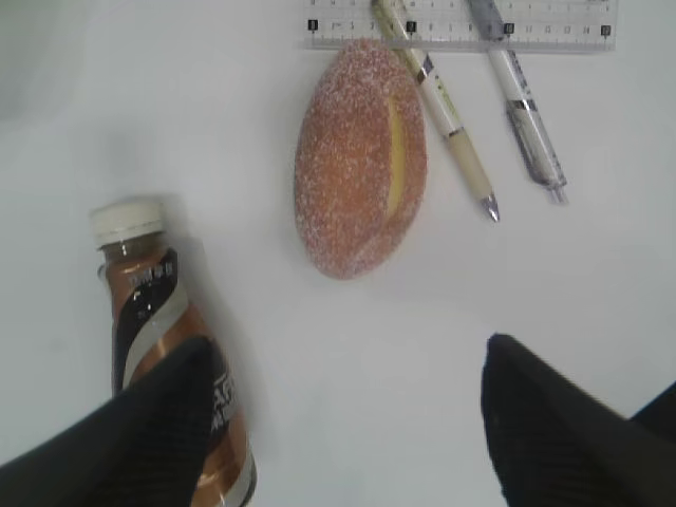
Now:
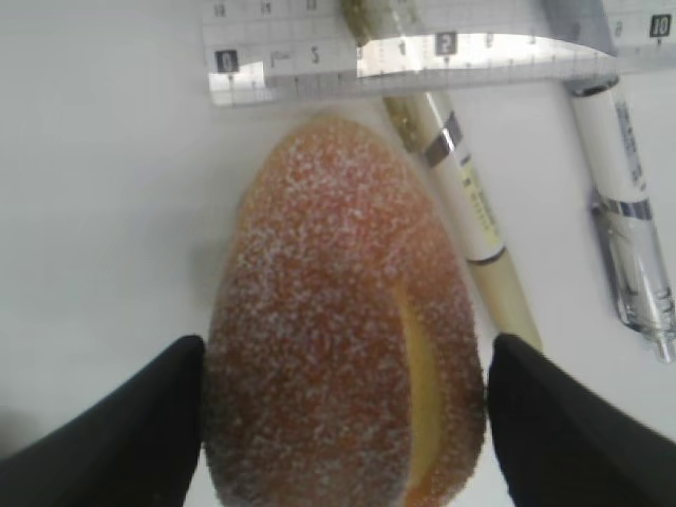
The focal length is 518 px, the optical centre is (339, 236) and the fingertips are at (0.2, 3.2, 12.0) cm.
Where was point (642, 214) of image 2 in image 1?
[530, 107]
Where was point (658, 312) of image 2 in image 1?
[549, 167]
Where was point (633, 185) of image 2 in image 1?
[522, 91]
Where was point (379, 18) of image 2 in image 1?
[386, 7]
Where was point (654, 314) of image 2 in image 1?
[547, 168]
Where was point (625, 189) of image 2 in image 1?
[519, 93]
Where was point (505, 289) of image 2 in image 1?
[465, 150]
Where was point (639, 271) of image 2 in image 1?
[535, 142]
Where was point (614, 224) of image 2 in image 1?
[518, 116]
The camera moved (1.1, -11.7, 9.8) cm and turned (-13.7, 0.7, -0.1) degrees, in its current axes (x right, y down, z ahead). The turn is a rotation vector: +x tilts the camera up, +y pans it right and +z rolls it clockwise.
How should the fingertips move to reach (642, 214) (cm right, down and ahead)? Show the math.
Same point in image 1: (530, 107)
Lens distortion: small
Without the rotation = (530, 107) rotated by (13.7, -0.7, 0.1) degrees = (541, -34)
Disparity in y = -34 - 214 = -248 px
Pixels from centre = -34 - 236 = -270 px
Depth = (focal length * move down - pixels from centre * move ahead) / disparity = (518 * (-11.7) - (-270) * 9.8) / (-248) = (-6060.6 - (-2646)) / (-248) = -3414.6 / (-248) = 13.8 cm
Right of the camera = (x - centre x) * depth / focal length = (642 - 339) * 13.8 / 518 = 8.1 cm
Down from the camera = (y - centre y) * depth / focal length = (214 - 236) * 13.8 / 518 = -0.6 cm
From the fingertips = (right, down, depth) - fingertips = (8.1, -0.6, 13.8) - (0.2, 3.2, 12.0) = (7.9, -3.8, 1.8) cm
Between the fingers? no
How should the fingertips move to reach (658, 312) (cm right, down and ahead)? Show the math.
Same point in image 1: (549, 167)
Lens distortion: small
Without the rotation = (549, 167) rotated by (13.7, -0.7, 0.1) degrees = (555, 35)
Disparity in y = 35 - 312 = -277 px
Pixels from centre = 35 - 236 = -201 px
Depth = (focal length * move down - pixels from centre * move ahead) / disparity = (518 * (-11.7) - (-201) * 9.8) / (-277) = (-6060.6 - (-1969.8)) / (-277) = -4090.8 / (-277) = 14.8 cm
Right of the camera = (x - centre x) * depth / focal length = (658 - 339) * 14.8 / 518 = 9.1 cm
Down from the camera = (y - centre y) * depth / focal length = (312 - 236) * 14.8 / 518 = 2.2 cm
From the fingertips = (right, down, depth) - fingertips = (9.1, 2.2, 14.8) - (0.2, 3.2, 12.0) = (8.9, -1.0, 2.8) cm
Between the fingers? no
